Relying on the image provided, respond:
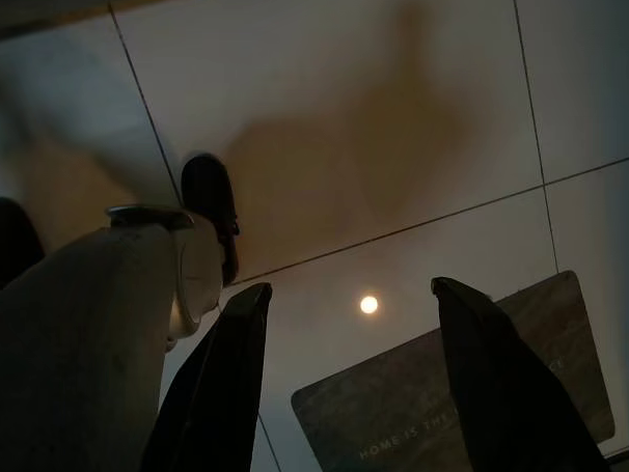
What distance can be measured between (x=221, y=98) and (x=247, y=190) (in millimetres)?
130

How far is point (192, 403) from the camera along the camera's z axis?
70mm

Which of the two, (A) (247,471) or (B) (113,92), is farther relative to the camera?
(B) (113,92)

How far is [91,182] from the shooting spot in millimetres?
565

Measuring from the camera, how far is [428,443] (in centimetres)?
72.2

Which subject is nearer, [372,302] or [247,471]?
[247,471]

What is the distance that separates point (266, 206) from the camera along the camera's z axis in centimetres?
61.3

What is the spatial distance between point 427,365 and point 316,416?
0.656 ft

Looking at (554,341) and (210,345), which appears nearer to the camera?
(210,345)

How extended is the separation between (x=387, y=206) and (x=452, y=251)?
0.423 ft

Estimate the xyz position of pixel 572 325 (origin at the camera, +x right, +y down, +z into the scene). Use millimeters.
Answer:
(436, 151, 713)

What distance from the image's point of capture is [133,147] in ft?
1.863

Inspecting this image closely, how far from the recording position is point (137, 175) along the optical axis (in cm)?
57.3

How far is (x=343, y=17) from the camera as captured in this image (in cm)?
58.7

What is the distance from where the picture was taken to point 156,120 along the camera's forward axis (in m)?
0.570

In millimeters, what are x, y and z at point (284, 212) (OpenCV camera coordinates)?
(-43, -37, 620)

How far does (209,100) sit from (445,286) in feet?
1.768

